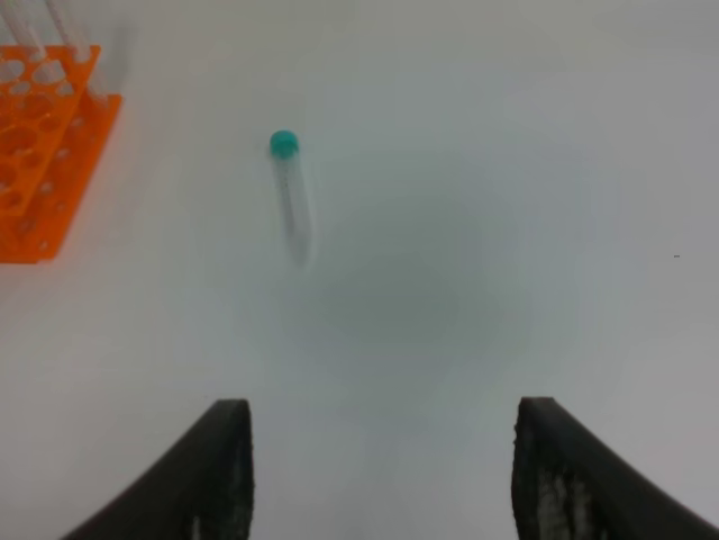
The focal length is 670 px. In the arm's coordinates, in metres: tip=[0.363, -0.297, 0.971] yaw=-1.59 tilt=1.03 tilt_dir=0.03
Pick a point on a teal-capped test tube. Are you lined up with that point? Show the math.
Teal-capped test tube: at (283, 143)
Going straight down, the gripper lands: below the image
Gap right in the image ≈ -0.073 m
Gap up in the image ≈ 0.310 m
Image right, in the arm's axes = (cos(yaw), sin(yaw)) = (cos(-1.59), sin(-1.59)) = (-0.019, -1.000)
Image up, in the arm's axes = (-sin(yaw), cos(yaw)) = (1.000, -0.019)
Move = gap right × image right + gap up × image up = -0.073 × (-0.019, -1.000) + 0.310 × (1.000, -0.019) = (0.311, 0.067) m
New position = tip + move = (0.363, -0.297) + (0.311, 0.067) = (0.674, -0.230) m
Distance to move = √(0.311² + 0.067²) = 0.318 m
Lined up (within 0.02 m)? 0.318 ≥ 0.02, so no
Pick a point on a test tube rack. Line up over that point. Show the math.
Test tube rack: at (56, 126)
Going straight down, the gripper lands: below the image
Gap right in the image ≈ -0.209 m
Gap up in the image ≈ 0.288 m
Image right, in the arm's axes = (cos(yaw), sin(yaw)) = (cos(-1.59), sin(-1.59)) = (-0.019, -1.000)
Image up, in the arm's axes = (-sin(yaw), cos(yaw)) = (1.000, -0.019)
Move = gap right × image right + gap up × image up = -0.209 × (-0.019, -1.000) + 0.288 × (1.000, -0.019) = (0.292, 0.204) m
New position = tip + move = (0.363, -0.297) + (0.292, 0.204) = (0.655, -0.093) m
Distance to move = √(0.292² + 0.204²) = 0.356 m
Lined up before the move (within 0.02 m)? 0.356 ≥ 0.02, so no
